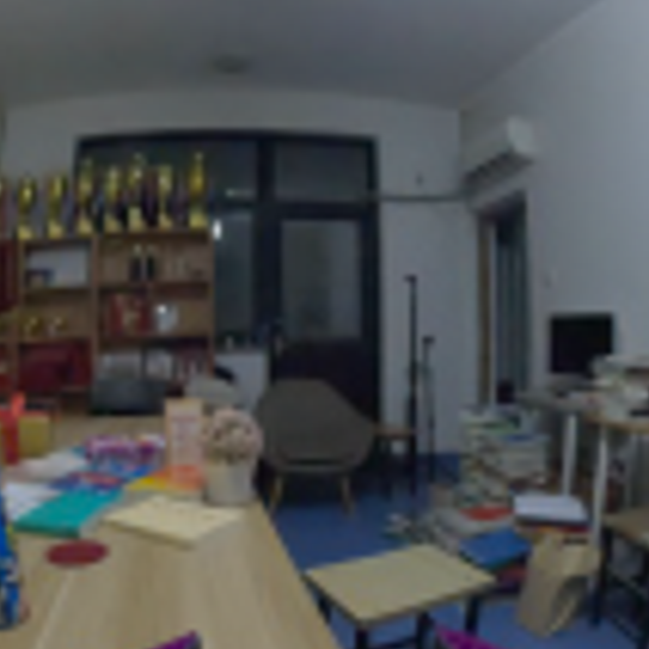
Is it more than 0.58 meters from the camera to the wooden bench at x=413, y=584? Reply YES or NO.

YES

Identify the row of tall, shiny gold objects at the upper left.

They look like trophies lined up on top of a bookcase.

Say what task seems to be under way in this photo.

No clear task; possibly tidying a room

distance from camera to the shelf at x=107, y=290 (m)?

3.46 meters

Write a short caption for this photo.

Cluttered office with a wooden desk

